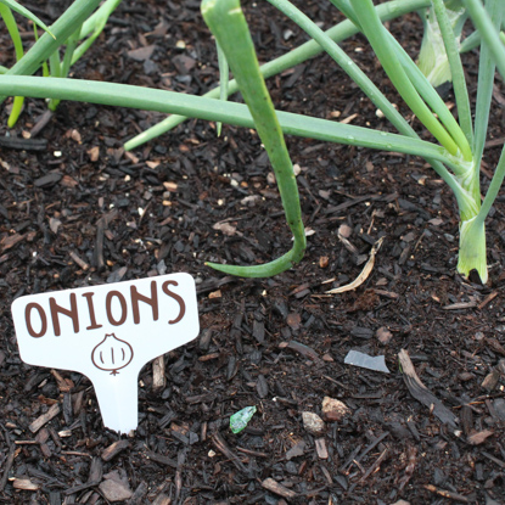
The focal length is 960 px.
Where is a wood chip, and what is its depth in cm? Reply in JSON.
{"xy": [424, 391], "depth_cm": 33.3}
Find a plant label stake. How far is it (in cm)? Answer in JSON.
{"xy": [108, 335], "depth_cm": 32.3}
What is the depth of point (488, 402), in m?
0.329
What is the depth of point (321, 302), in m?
0.362
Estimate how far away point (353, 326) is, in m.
0.353
